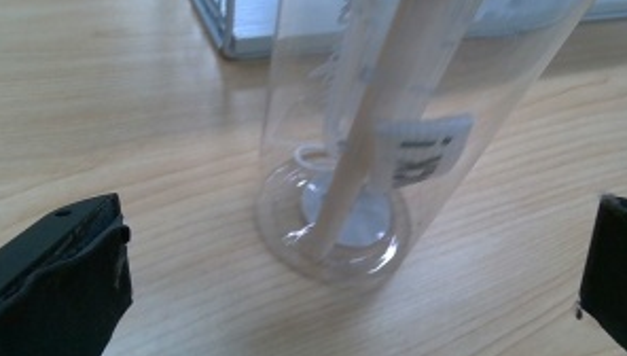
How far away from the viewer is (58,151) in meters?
0.20

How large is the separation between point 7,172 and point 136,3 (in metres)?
0.13

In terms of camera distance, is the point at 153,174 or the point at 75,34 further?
the point at 75,34

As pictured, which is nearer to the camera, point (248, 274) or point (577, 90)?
point (248, 274)

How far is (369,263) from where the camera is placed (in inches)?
7.50

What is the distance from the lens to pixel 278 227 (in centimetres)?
19.3

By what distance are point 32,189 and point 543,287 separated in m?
0.22

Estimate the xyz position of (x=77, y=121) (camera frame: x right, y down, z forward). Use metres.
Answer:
(-0.109, -0.026, 0.211)

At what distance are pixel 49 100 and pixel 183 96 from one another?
61 millimetres

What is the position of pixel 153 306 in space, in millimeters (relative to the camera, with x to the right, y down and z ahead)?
(-58, 47, 165)

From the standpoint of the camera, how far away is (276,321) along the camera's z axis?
16.9cm

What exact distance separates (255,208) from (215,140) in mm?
42

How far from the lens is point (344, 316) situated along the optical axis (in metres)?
0.17

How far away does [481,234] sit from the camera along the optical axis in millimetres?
211

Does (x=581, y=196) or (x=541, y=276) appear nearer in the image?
(x=541, y=276)

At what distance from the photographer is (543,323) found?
7.40 inches

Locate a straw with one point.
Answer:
(388, 98)

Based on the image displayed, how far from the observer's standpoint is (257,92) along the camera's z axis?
24.4cm
